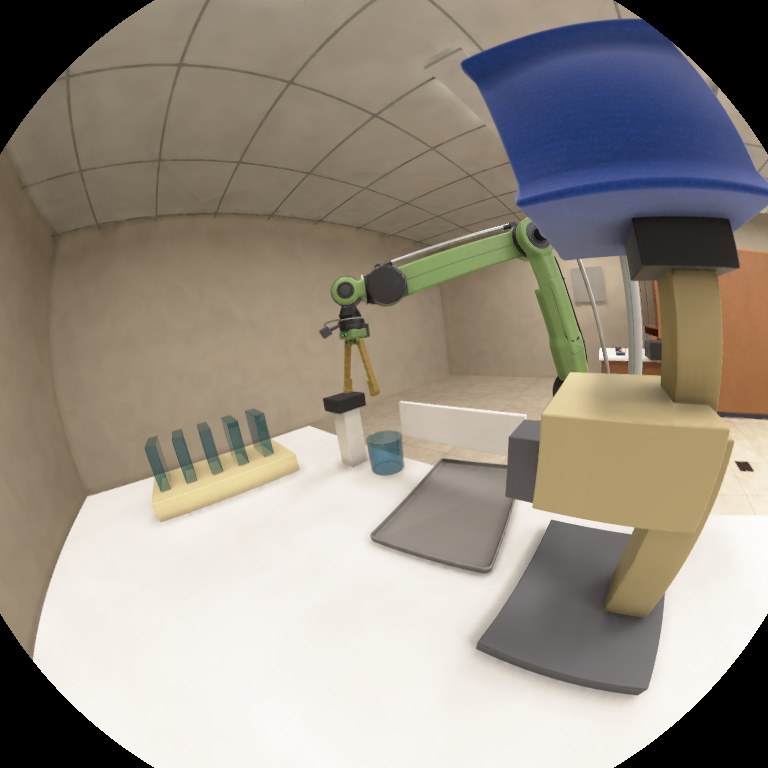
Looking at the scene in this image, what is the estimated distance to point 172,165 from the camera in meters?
1.52

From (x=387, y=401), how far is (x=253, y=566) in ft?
15.56

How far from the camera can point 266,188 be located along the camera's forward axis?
8.826 ft

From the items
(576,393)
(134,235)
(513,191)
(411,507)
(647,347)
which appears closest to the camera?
(576,393)

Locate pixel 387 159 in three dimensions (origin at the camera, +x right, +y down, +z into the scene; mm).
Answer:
(43, -2780, 2530)

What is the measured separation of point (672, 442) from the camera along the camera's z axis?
0.10m

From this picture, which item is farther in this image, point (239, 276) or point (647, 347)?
point (239, 276)

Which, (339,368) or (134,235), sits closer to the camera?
(134,235)

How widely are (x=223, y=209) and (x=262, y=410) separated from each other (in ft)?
10.18

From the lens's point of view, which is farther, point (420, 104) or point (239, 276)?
point (239, 276)

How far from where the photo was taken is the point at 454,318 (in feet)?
21.70

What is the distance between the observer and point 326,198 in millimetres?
3356

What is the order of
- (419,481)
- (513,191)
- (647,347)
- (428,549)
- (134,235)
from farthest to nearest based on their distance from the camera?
1. (513,191)
2. (134,235)
3. (647,347)
4. (419,481)
5. (428,549)

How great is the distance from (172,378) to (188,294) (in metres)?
1.15

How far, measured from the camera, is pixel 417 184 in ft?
10.59

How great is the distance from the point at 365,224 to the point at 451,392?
11.923 ft

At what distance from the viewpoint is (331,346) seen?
4.55m

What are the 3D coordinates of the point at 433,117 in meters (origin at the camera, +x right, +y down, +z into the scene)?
(0.501, -2.696, 1.742)

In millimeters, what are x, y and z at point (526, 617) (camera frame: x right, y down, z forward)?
(183, 299, 218)

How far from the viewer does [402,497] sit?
0.61m

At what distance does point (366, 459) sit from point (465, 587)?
21.49 inches

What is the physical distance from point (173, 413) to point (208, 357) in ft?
3.00

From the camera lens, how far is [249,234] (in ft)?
10.97
